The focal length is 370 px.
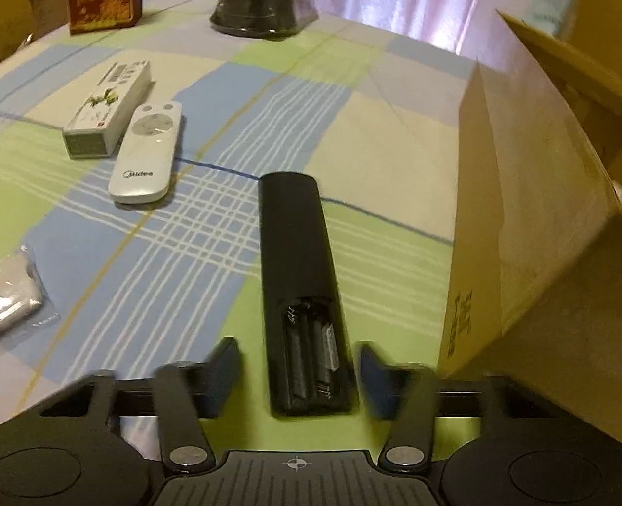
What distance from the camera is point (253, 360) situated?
0.539 ft

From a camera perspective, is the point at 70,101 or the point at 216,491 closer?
the point at 216,491

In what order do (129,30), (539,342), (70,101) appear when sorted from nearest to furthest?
1. (539,342)
2. (70,101)
3. (129,30)

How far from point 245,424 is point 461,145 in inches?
11.34

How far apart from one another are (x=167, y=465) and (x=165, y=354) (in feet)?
0.37

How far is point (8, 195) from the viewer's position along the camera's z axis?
7.90 inches

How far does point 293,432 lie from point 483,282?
106 millimetres

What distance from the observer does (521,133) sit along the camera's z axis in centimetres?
15.3

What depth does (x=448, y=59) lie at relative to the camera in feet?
1.62

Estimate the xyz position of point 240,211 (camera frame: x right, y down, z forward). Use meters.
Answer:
(-0.043, -0.025, 0.223)

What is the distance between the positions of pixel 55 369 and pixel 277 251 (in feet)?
0.43

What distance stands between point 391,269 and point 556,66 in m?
0.30

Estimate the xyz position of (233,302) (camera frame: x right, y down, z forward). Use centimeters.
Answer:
(-3.9, 2.5, 18.3)

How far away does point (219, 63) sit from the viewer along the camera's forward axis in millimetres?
355

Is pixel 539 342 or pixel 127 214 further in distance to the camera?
pixel 127 214

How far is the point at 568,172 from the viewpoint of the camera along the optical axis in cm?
9.9

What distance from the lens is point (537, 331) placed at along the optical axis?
109mm

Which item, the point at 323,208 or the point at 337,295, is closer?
the point at 337,295

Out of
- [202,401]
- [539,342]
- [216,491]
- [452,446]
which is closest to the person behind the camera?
[216,491]

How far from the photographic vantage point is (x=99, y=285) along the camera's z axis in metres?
0.17

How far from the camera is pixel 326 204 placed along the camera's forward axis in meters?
0.24

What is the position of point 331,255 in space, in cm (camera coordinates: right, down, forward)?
(1.1, 0.1, 20.1)
